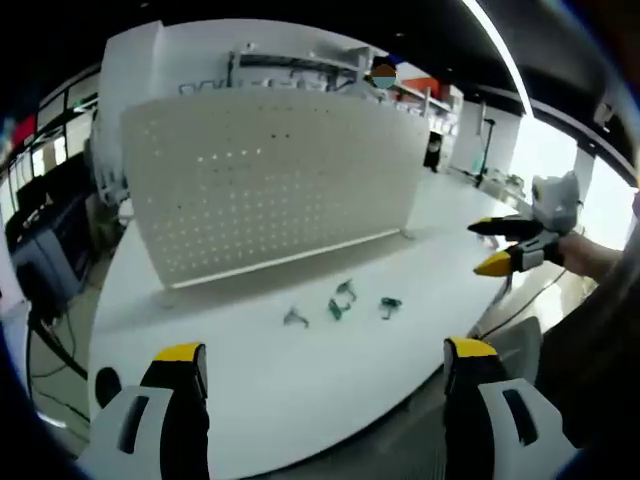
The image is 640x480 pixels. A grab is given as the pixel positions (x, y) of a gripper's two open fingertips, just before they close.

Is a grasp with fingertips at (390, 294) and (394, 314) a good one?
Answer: Yes

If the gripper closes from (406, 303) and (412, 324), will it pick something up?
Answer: No

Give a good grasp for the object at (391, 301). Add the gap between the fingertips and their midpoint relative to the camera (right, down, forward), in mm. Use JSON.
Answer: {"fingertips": [[377, 299], [403, 307]], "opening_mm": 58, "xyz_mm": [138, 120, 406]}

